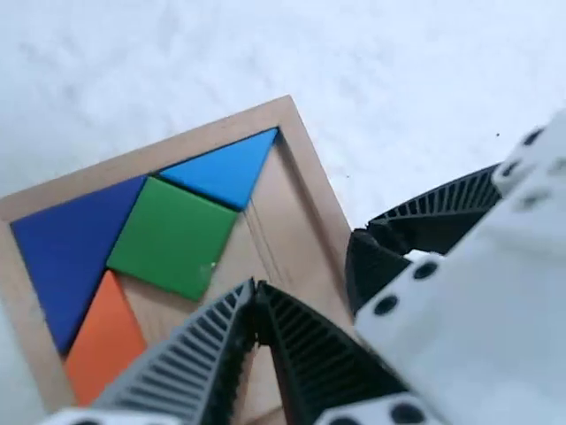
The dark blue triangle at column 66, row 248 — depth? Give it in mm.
Approx. 150 millimeters
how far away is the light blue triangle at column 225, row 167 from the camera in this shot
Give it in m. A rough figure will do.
Approx. 0.16 meters
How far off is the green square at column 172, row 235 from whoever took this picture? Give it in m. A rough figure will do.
Approx. 0.15 meters
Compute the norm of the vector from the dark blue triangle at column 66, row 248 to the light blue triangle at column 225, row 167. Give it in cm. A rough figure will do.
Approx. 7 centimeters
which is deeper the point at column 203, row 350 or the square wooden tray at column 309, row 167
The square wooden tray at column 309, row 167
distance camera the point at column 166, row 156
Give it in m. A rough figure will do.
Approx. 0.16 meters
